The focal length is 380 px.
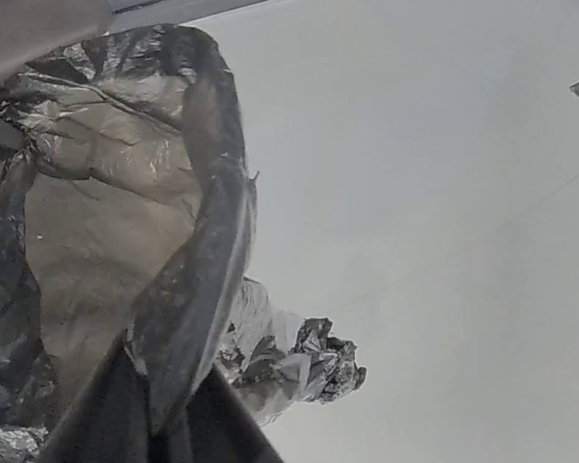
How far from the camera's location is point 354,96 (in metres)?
0.874

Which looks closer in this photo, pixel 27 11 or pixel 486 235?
pixel 27 11

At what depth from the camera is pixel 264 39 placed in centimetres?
97.4

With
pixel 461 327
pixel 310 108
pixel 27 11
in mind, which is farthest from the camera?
pixel 310 108

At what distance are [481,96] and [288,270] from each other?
0.639 m

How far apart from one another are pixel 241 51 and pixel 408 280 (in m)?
0.687

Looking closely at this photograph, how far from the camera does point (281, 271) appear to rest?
66.3 centimetres

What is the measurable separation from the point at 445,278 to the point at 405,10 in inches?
32.72

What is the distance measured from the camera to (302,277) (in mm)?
662

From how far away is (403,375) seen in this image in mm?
598

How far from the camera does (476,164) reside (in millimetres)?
797

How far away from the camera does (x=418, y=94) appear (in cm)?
88.9

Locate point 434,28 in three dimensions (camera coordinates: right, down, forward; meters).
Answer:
(0.453, -0.547, 1.031)

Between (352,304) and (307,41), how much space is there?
697mm

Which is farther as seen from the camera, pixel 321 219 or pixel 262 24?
pixel 262 24

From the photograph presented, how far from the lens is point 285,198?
2.400 ft

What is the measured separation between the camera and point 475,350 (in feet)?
2.040

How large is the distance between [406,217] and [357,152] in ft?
0.539

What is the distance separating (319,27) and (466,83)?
1.388 ft

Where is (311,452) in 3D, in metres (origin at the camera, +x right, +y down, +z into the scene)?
(0.046, 0.307, 0.538)

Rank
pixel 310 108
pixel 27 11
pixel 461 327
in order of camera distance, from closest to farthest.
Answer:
pixel 27 11, pixel 461 327, pixel 310 108

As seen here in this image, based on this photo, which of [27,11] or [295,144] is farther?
[295,144]

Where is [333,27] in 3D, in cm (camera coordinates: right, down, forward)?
(15.4, -55.7, 101.1)
